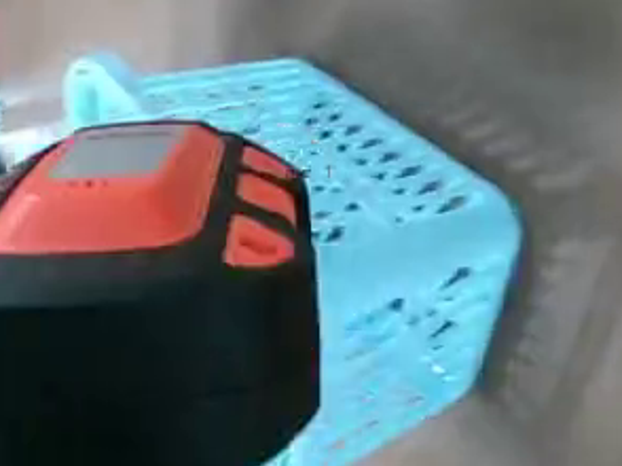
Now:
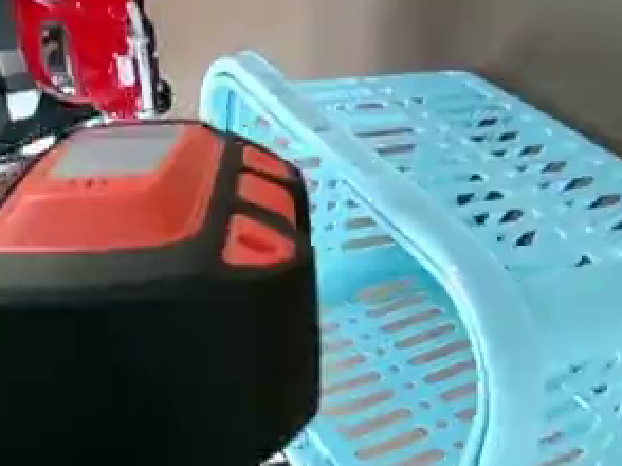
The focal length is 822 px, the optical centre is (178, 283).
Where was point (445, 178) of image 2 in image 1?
hidden
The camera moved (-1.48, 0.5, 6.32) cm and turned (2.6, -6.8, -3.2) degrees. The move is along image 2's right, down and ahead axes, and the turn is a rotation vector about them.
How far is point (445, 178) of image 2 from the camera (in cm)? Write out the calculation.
Same point in image 1: hidden, so can't triangulate
Depth by eye: about 36.1 cm
